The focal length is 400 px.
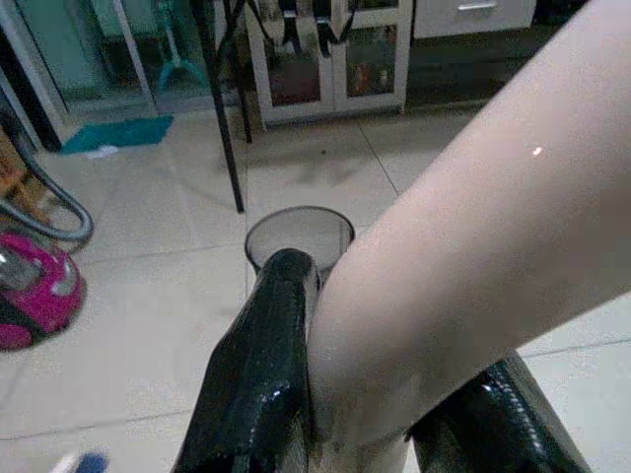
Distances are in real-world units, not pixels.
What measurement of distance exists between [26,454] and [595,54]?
3.407 feet

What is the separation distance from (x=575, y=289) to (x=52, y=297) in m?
1.120

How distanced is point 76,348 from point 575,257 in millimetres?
1114

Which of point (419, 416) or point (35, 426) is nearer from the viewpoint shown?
point (419, 416)

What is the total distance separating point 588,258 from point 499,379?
0.080 feet

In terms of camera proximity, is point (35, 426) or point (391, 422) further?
point (35, 426)

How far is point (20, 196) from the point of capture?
1.189 meters

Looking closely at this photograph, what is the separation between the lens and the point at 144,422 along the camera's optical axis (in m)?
0.797

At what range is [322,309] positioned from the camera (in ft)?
0.201

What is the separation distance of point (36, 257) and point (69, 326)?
0.192 meters

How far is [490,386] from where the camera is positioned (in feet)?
0.200

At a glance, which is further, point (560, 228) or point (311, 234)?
point (311, 234)

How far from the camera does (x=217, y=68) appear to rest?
1105 mm

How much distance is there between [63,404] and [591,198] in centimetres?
103.7

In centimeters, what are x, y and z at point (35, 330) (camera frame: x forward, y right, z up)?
(95.0, -66.6, -23.3)

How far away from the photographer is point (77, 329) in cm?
99.9

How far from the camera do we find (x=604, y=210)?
0.061 meters

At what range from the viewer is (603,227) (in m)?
0.061

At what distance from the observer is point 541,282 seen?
0.225 feet

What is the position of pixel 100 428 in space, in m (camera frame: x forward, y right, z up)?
(0.797, -0.429, -0.390)

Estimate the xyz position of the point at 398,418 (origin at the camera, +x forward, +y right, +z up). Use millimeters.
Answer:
(63, 13, -29)
